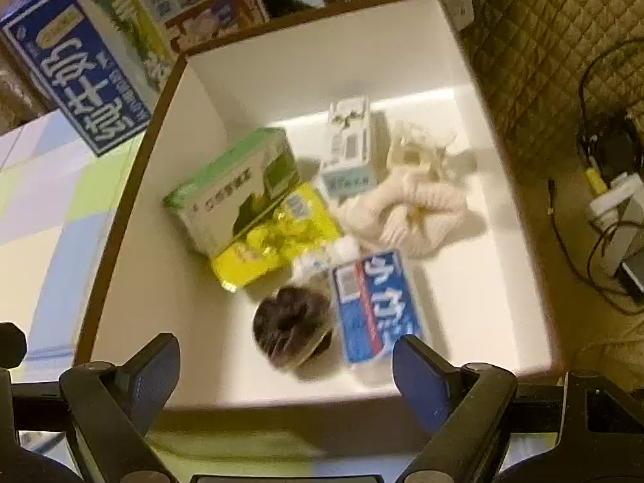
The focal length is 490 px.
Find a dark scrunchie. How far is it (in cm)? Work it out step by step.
Location: (291, 326)
Opposite edges: (258, 349), (330, 299)
Apparent span = sqrt((330 - 258)^2 + (349 - 299)^2) = 88 px
Real span: about 6.0 cm
Depth = focal length * real span / apparent span = 490 * 6.0 / 88 = 33.4 cm
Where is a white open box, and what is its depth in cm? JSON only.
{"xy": [306, 63], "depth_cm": 44.7}
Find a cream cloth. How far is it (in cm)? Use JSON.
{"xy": [408, 210], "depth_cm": 33.2}
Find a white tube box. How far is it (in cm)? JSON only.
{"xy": [349, 147], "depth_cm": 38.1}
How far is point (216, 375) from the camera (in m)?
0.351
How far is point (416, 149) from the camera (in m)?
0.343
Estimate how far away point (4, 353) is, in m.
0.170
